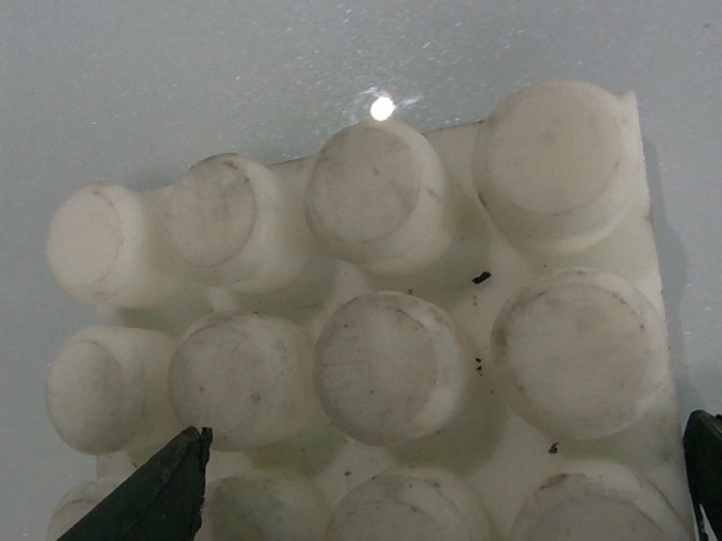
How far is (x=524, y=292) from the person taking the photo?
89 mm

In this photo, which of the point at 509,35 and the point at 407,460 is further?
the point at 509,35

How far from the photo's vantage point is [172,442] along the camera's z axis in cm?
9.2

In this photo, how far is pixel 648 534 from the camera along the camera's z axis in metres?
0.077

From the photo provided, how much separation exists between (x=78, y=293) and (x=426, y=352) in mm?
76

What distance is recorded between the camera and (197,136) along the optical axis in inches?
6.08

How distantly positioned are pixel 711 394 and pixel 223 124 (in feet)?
0.416

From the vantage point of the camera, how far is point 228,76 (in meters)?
0.154

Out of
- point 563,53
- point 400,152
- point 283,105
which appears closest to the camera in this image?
point 400,152

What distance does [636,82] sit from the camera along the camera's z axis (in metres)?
0.118

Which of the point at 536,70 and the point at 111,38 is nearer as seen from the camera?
the point at 536,70

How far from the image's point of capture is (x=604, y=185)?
8.6cm

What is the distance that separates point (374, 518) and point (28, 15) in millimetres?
183

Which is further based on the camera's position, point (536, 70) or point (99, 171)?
point (99, 171)

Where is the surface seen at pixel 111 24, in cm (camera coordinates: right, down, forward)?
(-7.1, -7.1, 17.1)

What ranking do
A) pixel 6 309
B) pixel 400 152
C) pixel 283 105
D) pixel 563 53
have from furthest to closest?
pixel 6 309 > pixel 283 105 > pixel 563 53 > pixel 400 152

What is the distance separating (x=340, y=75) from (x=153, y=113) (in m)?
0.055

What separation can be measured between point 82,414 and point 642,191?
0.112 m

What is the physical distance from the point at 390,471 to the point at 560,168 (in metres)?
0.056

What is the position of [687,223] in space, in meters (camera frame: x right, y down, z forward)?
(0.064, -0.009, 0.112)

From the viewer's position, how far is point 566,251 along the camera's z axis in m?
0.097

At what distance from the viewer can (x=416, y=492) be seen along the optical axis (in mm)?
91

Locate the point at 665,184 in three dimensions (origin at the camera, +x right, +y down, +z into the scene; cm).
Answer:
(6.0, -1.7, 11.4)
